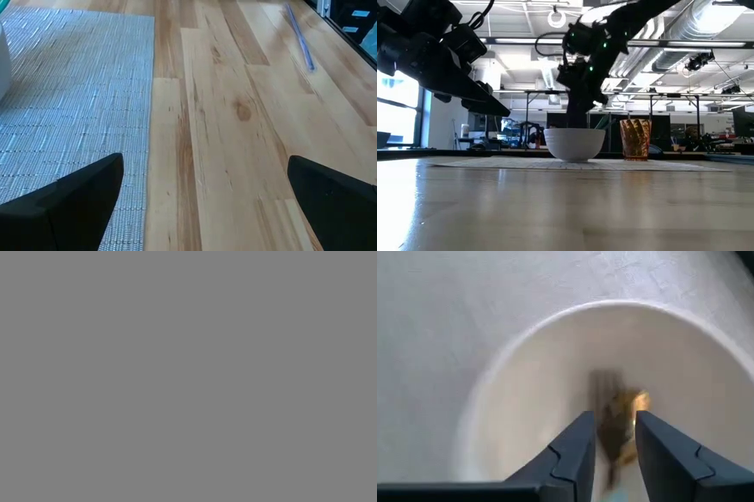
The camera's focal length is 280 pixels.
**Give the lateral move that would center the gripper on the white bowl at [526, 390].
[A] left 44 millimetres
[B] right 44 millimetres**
[A] left 44 millimetres

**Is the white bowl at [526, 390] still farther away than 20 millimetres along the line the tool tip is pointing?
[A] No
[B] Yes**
[B] Yes

